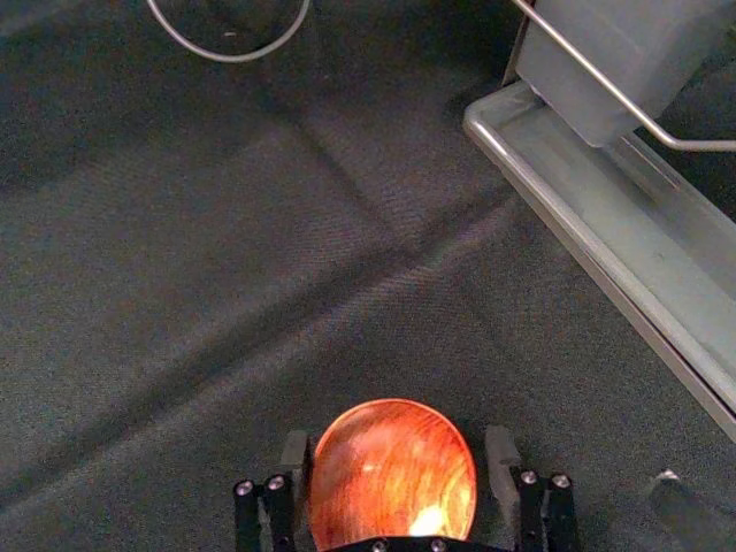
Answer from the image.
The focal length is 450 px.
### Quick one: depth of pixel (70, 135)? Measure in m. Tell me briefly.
From where the picture was taken, pixel (70, 135) is about 0.286 meters away.

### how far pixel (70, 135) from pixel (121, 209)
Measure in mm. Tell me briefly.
From pixel (70, 135) to pixel (121, 209) it is 72 millimeters.

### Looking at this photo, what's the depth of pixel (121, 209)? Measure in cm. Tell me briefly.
Pixel (121, 209) appears at a camera distance of 26.4 centimeters.

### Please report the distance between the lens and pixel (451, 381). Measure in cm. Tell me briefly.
Pixel (451, 381) has a depth from the camera of 21.3 centimeters.

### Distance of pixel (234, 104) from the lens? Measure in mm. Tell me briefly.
Pixel (234, 104) sits 285 millimeters from the camera.

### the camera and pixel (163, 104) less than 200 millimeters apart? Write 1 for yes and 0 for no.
0

